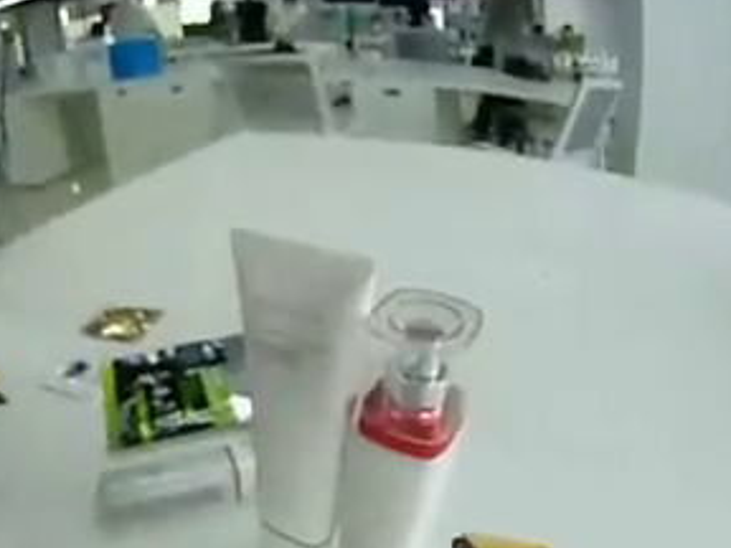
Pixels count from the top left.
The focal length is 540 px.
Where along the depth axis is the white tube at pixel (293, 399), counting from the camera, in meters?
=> 0.213
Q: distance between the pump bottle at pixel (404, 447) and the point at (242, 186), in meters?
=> 0.749
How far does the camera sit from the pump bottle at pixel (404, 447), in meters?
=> 0.193
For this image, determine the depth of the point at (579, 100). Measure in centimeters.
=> 163.4
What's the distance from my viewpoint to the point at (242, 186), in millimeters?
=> 878
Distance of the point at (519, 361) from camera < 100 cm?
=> Yes
